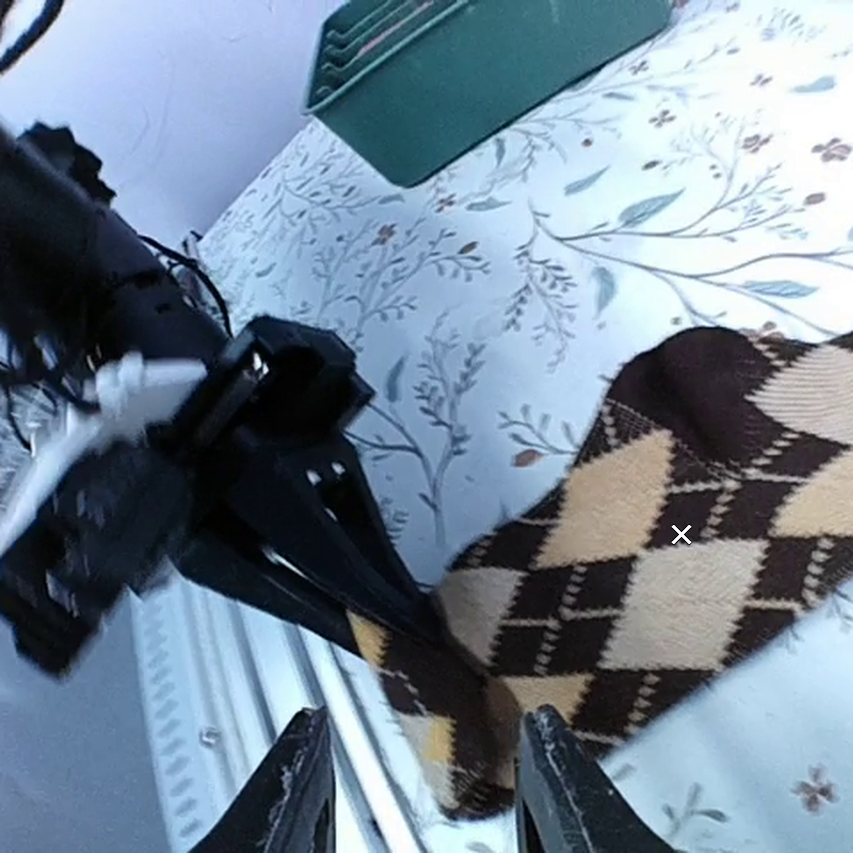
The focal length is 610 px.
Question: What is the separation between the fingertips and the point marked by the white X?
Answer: 9.1 centimeters

